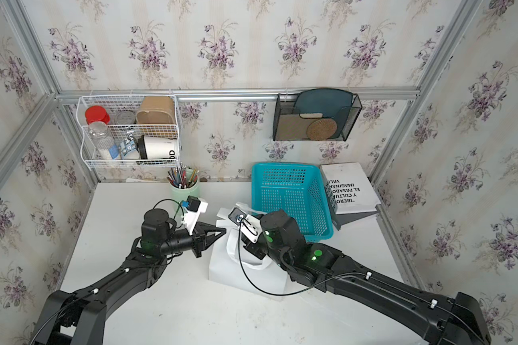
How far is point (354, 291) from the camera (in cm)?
50.5
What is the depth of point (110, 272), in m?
0.574
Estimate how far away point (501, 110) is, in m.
0.725
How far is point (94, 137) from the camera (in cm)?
86.7
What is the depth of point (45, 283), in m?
0.939
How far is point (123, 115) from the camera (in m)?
0.961
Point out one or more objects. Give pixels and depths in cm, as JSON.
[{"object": "white book with text", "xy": [351, 190], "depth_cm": 108.2}, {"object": "white cylindrical cup", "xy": [148, 148], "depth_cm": 95.9}, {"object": "round cork coaster", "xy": [318, 129], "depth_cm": 99.3}, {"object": "clear plastic bottle", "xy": [102, 142], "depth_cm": 93.5}, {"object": "red lid jar", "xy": [94, 113], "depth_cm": 93.5}, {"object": "teal plate in organizer", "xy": [325, 103], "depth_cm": 94.3}]
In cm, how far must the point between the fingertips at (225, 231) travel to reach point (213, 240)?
4.5
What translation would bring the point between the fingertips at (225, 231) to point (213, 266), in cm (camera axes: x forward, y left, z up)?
6.4, 3.8, -11.0
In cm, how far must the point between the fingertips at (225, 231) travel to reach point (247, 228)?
17.3
